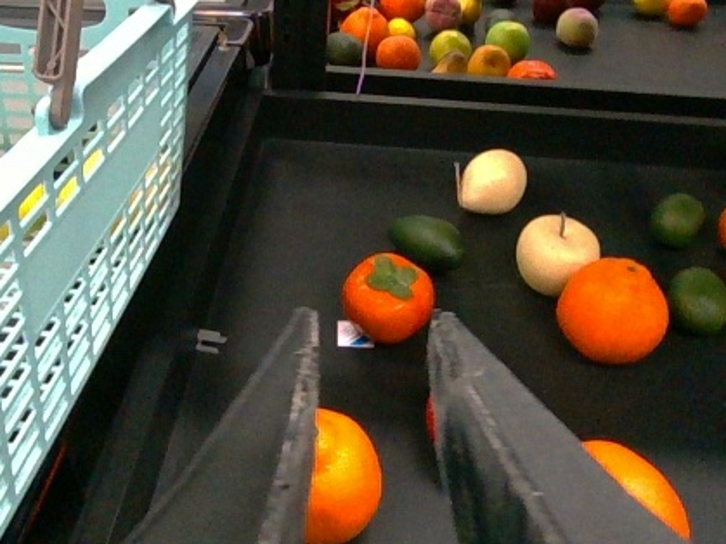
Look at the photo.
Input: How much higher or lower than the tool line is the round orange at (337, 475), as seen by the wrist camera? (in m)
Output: down 0.333 m
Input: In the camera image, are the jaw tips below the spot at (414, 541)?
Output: no
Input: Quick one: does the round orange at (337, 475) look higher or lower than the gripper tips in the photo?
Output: lower
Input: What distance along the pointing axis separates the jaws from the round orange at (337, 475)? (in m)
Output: 0.229 m
